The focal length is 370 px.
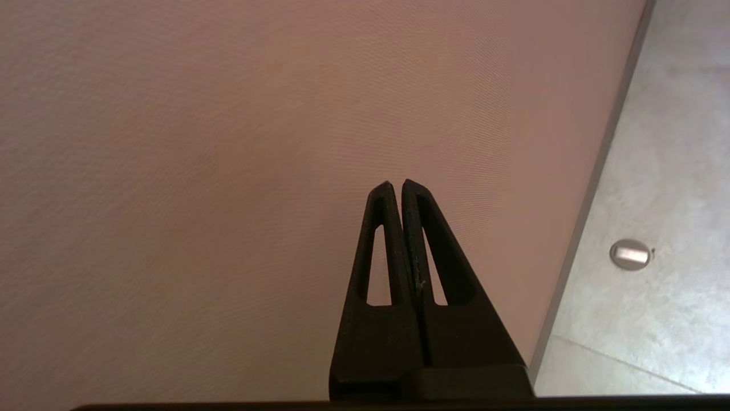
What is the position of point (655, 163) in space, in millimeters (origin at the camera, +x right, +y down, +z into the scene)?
(562, -89, 704)

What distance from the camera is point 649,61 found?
0.790 m

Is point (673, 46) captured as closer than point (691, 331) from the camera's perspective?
No

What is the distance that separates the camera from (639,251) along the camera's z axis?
660 mm

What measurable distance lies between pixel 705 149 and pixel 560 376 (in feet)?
1.609

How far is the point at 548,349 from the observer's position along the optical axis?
658 mm

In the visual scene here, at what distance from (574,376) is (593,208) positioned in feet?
1.042

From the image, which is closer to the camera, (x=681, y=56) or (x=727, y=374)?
(x=727, y=374)

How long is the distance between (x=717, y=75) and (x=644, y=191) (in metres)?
0.271

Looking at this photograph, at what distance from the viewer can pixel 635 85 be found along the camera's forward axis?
30.94 inches

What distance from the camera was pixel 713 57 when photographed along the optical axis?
0.726 metres

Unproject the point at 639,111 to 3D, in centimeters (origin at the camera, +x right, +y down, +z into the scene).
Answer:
(57.2, -20.4, 76.0)

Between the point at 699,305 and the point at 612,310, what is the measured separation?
11.9cm

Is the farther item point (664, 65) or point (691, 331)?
point (664, 65)

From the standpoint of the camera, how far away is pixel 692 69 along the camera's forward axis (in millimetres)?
738

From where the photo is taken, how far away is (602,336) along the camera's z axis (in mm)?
630

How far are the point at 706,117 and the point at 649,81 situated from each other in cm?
13.3

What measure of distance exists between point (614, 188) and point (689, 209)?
12.0cm

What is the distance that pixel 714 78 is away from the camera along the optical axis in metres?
0.711

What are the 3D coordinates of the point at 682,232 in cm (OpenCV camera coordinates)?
(55.6, 3.9, 63.8)

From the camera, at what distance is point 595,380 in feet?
1.996
